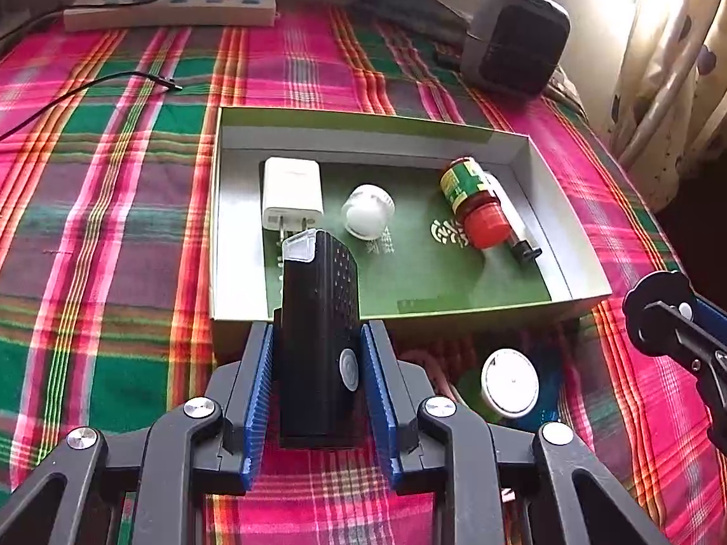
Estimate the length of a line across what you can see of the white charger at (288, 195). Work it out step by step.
Real size ≈ 3.3 cm
Edge pixels: (262, 195), (321, 195)
Size in pixels = 321 - 262 = 59 px
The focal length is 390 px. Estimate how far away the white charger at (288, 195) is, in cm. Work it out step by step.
Depth = focal length * real size / size in pixels = 390 * 3.3 / 59 = 21.8 cm
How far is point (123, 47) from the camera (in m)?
0.34
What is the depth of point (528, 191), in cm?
28.1
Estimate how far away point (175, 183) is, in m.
0.23
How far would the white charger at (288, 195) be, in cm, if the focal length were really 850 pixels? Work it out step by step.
Depth = focal length * real size / size in pixels = 850 * 3.3 / 59 = 47.5 cm
